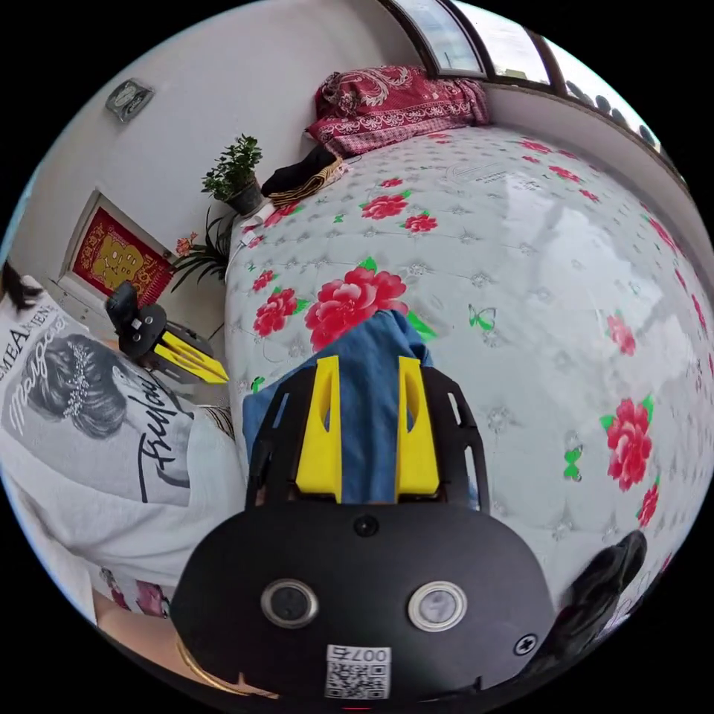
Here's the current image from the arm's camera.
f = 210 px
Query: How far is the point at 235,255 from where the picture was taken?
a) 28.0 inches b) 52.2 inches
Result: a
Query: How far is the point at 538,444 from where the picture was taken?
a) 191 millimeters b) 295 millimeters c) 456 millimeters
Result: a
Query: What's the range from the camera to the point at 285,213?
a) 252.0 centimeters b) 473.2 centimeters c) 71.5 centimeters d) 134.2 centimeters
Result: c
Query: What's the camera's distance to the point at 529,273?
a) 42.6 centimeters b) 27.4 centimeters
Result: b
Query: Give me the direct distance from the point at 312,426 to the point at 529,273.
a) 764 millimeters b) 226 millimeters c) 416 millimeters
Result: c
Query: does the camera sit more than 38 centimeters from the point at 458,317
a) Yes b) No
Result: b
